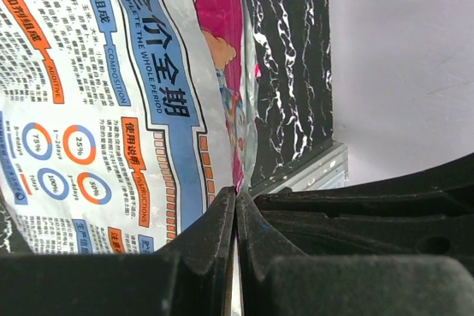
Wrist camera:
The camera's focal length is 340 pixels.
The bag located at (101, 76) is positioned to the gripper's left.
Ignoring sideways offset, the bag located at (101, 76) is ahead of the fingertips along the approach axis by 6 cm.
